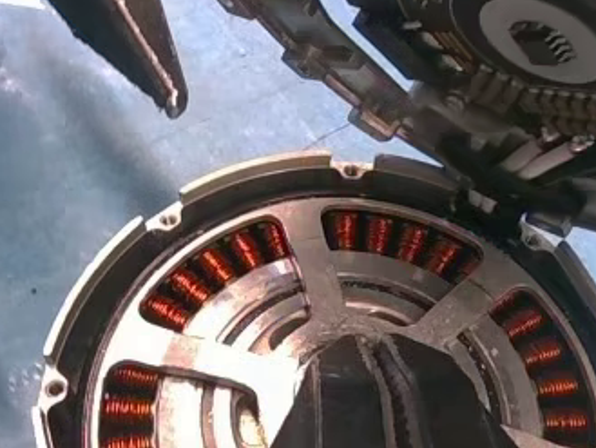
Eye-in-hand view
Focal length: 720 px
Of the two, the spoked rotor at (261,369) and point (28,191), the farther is point (28,191).
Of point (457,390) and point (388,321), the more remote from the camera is point (388,321).
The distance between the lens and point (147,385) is 111 millimeters.
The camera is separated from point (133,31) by 127 millimeters.
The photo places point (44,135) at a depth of 171 millimeters.
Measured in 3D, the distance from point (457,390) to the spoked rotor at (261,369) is 38 millimeters.
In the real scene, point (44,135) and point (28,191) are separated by 16 millimeters, point to point.
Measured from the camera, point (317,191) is 124 millimeters away.
